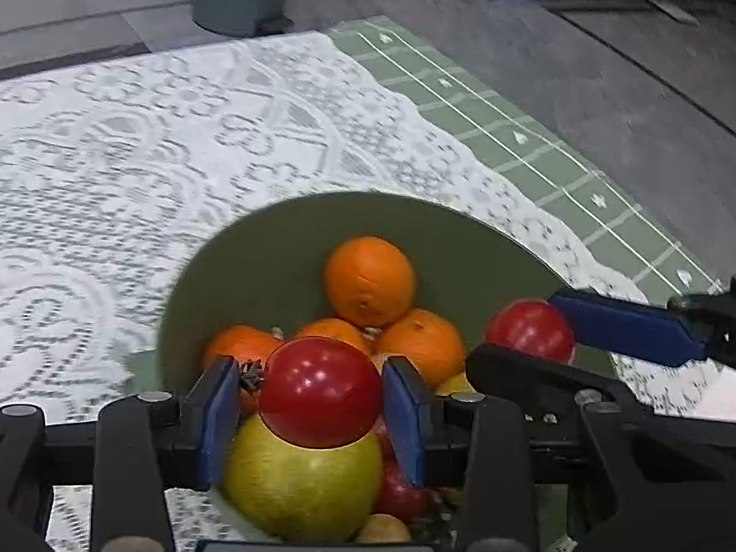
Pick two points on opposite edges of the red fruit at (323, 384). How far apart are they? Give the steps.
Real span ≈ 2.8 cm
Endpoints: (310, 447), (334, 339)
Span in pixels = √((334 - 310)² + (447 - 339)²) = 111 px
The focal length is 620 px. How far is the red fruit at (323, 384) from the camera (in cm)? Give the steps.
Distance = focal length × real span / span in pixels = 620 × 2.8 / 111 = 15.6 cm
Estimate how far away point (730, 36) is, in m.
2.809
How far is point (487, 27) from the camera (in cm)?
191.0
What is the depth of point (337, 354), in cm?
14.9
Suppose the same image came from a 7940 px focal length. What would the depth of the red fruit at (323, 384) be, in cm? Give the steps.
Distance = focal length × real span / span in pixels = 7940 × 2.8 / 111 = 200.3 cm
